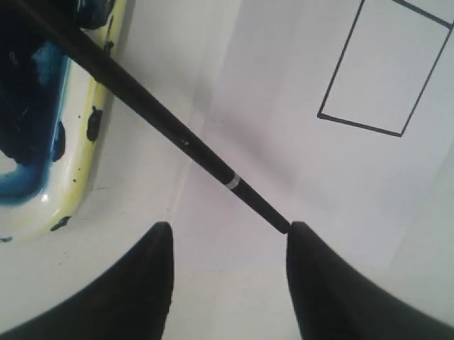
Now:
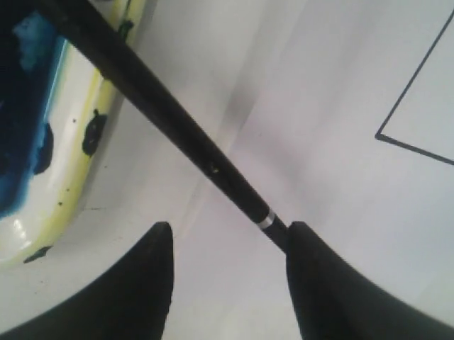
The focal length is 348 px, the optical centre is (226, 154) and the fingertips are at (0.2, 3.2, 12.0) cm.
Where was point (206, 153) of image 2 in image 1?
[179, 132]
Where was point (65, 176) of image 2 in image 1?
[76, 159]
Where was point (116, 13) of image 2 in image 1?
[101, 38]
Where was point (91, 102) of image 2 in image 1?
[90, 101]
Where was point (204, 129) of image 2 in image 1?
[176, 116]
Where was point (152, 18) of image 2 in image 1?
[127, 39]
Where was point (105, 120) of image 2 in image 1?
[101, 114]
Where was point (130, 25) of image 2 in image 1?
[112, 44]
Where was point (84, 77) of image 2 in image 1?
[83, 83]
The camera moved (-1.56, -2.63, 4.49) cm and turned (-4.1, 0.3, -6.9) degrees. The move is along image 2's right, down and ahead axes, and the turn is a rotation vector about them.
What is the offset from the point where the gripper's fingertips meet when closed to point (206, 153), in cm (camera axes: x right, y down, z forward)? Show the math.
Same point in image 1: (179, 132)
Lens distortion: small
With the camera's turn undone = (179, 132) rotated by (4.1, -0.3, 6.9) degrees = (181, 101)
Shift in y = 101 - 153 = -52 px
Pixels from centre = 101 - 154 = -53 px
Depth = (focal length × move down - pixels from centre × move ahead) / shift = (348 × (-2.63) - (-53) × 4.49) / (-52) = (-915.24 - (-237.97)) / (-52) = -677.27 / (-52) = 13.0 cm
Right of the camera = (x - centre x) × depth / focal length = (206 - 226) × 13.0 / 348 = -0.7 cm
Down from the camera = (y - centre y) × depth / focal length = (153 - 154) × 13.0 / 348 = 0.0 cm
From the fingertips = (right, down, depth) - fingertips = (-0.7, 0.0, 13.0) - (0.2, 3.2, 12.0) = (-0.9, -3.2, 1.0) cm
Would the fingertips close on that exact spot? no
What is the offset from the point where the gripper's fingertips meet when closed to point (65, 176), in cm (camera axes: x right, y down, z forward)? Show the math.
Same point in image 1: (76, 159)
Lens distortion: small
With the camera's turn undone = (76, 159) rotated by (4.1, -0.3, 6.9) degrees = (75, 116)
Shift in y = 116 - 176 = -60 px
Pixels from centre = 116 - 154 = -38 px
Depth = (focal length × move down - pixels from centre × move ahead) / shift = (348 × (-2.63) - (-38) × 4.49) / (-60) = (-915.24 - (-170.62)) / (-60) = -744.62 / (-60) = 12.4 cm
Right of the camera = (x - centre x) × depth / focal length = (65 - 226) × 12.4 / 348 = -5.7 cm
Down from the camera = (y - centre y) × depth / focal length = (176 - 154) × 12.4 / 348 = 0.8 cm
From the fingertips = (right, down, depth) - fingertips = (-5.7, 0.8, 12.4) - (0.2, 3.2, 12.0) = (-5.9, -2.4, 0.4) cm
Would the fingertips close on that exact spot? no
